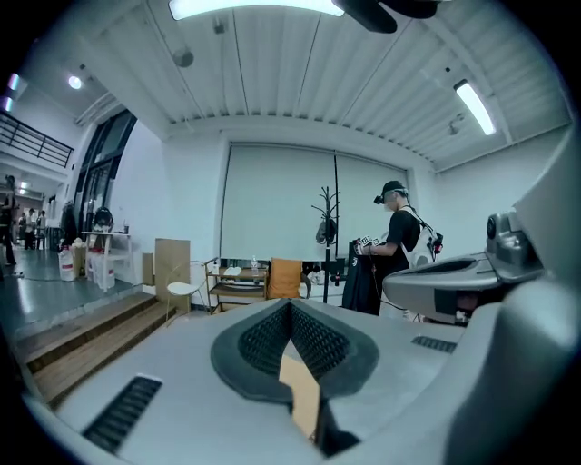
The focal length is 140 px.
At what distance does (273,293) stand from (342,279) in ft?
3.69

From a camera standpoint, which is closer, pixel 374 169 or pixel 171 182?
pixel 171 182

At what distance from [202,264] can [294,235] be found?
134.3 centimetres

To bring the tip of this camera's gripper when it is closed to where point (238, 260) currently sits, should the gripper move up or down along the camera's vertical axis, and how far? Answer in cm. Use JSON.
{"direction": "down", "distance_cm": 35.7}

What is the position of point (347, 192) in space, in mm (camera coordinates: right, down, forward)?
(997, -664, 2196)

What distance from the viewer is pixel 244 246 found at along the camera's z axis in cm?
190.8

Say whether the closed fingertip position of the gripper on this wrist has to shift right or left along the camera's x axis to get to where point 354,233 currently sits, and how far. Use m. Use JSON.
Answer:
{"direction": "right", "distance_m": 1.074}

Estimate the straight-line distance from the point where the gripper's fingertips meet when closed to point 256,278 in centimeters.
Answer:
146.9

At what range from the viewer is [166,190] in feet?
5.29

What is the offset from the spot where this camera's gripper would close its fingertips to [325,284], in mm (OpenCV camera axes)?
(459, 628, 1551)

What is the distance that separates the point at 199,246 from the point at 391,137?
3570mm

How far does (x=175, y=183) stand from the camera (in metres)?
1.64

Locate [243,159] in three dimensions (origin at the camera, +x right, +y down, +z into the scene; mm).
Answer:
(-734, -1176, 2015)

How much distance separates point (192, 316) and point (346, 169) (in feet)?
11.05

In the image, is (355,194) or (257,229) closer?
(257,229)

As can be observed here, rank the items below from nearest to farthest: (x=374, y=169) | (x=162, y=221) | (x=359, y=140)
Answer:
(x=162, y=221) → (x=359, y=140) → (x=374, y=169)

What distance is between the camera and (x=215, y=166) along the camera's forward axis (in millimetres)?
1752

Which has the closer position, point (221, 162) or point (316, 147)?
point (221, 162)

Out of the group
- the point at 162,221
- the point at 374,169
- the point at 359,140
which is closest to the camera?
the point at 162,221

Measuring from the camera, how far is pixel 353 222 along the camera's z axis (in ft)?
7.06

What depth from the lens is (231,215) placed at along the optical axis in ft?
6.30

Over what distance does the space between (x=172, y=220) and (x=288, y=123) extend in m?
2.24

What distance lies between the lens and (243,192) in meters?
1.97

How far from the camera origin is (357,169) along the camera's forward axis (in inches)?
89.45

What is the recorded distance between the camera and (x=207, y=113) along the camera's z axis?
4.772 feet

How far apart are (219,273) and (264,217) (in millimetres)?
983

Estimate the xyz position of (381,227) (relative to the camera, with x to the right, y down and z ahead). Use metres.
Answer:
(1.691, -0.077, 2.222)
